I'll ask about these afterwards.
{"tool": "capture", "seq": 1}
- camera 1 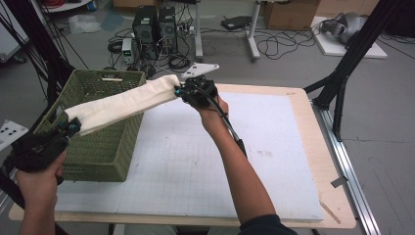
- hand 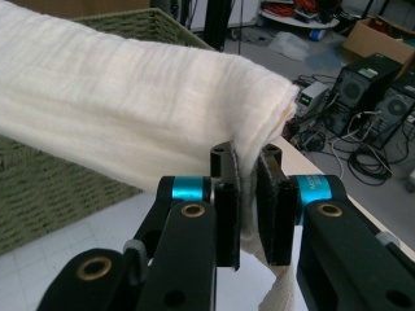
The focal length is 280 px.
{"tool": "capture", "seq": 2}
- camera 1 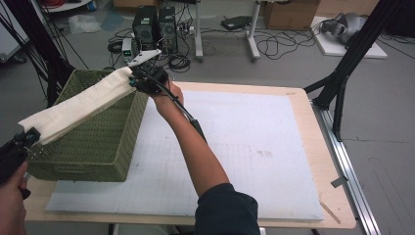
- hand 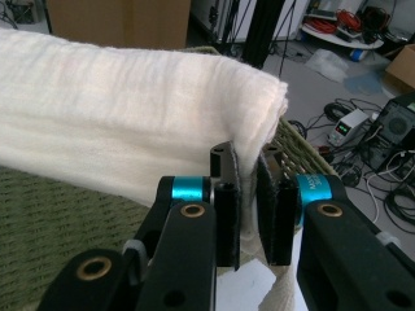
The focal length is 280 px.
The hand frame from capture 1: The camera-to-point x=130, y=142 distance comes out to 150 millimetres.
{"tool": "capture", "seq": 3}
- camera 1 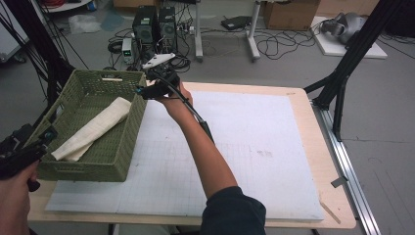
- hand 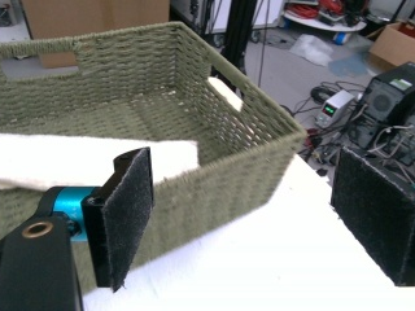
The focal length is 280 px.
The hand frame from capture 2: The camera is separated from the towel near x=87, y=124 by 152 millimetres.
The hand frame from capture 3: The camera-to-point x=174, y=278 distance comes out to 274 millimetres.
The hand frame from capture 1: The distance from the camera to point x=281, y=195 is 76 millimetres.
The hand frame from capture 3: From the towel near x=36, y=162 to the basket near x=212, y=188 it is 200 millimetres.
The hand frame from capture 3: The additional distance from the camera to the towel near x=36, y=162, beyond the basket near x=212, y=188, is 66 millimetres.
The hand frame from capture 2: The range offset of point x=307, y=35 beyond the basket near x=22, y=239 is 2255 millimetres.
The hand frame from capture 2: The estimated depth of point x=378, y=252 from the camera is 54 millimetres.
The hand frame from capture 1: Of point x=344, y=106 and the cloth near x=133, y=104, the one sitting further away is point x=344, y=106.
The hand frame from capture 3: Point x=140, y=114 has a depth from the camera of 423 millimetres.
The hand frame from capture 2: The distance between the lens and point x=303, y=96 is 1882 millimetres.
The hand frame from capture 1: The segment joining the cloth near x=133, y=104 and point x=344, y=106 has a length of 1552 millimetres.
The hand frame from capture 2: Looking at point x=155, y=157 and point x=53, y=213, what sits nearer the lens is point x=155, y=157.
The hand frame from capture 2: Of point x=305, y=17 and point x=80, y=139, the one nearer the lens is point x=80, y=139.
